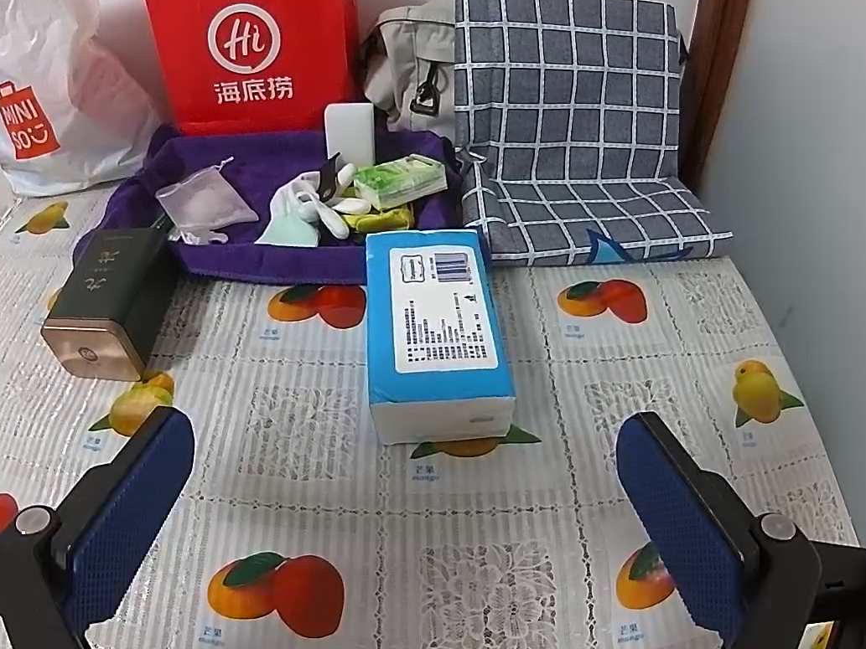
### Can you estimate how wide the blue tissue pack near <439, 383> actually is?
The blue tissue pack near <439, 383> has a width of 87 millimeters.

### depth of the grey checked cloth near <565, 81>
The distance between the lens and the grey checked cloth near <565, 81> is 506 millimeters.

